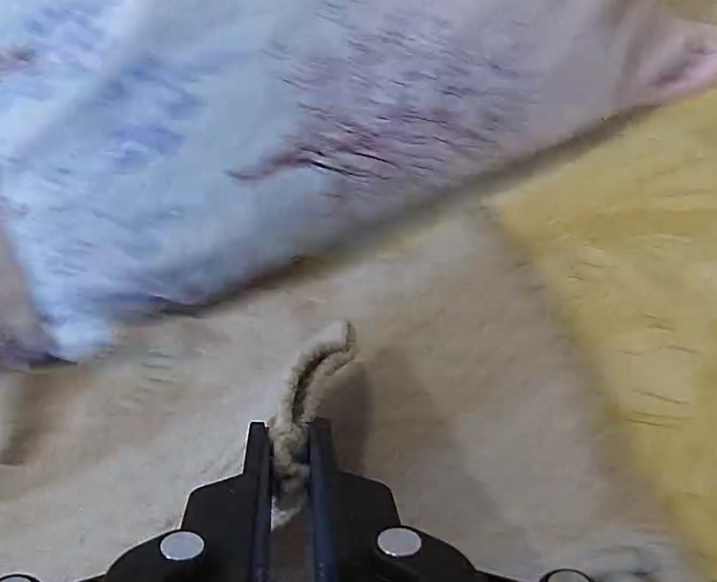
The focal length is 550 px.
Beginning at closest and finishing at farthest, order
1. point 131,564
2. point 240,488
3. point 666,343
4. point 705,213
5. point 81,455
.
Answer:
point 131,564
point 240,488
point 666,343
point 705,213
point 81,455

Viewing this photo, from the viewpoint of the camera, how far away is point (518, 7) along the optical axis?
209 mm

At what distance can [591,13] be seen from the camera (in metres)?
0.216

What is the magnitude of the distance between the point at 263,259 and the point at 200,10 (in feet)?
0.385

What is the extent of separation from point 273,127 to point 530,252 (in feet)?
0.396

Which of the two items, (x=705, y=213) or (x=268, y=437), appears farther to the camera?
(x=705, y=213)

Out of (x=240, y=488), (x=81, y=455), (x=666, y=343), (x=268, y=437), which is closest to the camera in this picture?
(x=240, y=488)

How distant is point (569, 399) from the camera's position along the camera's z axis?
15.0 centimetres

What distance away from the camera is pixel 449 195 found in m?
0.262

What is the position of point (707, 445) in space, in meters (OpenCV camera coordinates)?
(0.108, 0.046, 0.138)

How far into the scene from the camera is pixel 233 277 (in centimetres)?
25.6

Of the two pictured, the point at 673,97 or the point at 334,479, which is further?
the point at 673,97

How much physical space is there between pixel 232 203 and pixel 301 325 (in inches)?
2.44

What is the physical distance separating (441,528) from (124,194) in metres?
0.197

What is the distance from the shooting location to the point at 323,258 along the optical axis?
10.23 inches

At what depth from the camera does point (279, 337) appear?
0.765ft

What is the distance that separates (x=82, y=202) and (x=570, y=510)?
24.0 cm

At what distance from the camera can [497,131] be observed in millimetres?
237

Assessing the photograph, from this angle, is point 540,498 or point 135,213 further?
point 135,213

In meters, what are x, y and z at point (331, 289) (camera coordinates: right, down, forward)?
(-0.012, -0.001, 0.240)

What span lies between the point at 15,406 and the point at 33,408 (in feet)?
0.037

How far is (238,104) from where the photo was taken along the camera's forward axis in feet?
0.720

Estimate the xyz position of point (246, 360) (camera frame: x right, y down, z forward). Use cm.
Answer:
(-4.8, 3.0, 23.2)
